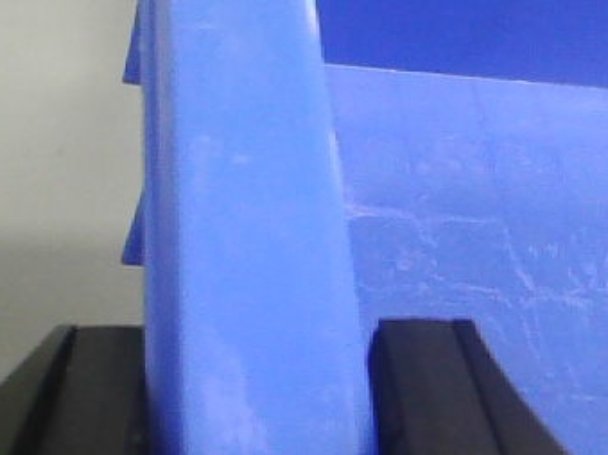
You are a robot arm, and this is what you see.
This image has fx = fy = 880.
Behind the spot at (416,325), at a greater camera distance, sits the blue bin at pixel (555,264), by 21.9 cm.
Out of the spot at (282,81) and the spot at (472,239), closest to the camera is the spot at (282,81).
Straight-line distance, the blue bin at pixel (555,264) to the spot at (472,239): 3.0 cm.
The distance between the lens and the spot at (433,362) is 10.1 cm.
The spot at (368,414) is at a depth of 9.9 cm.
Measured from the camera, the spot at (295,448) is 9.5 cm away.
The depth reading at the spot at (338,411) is 9.8 cm.
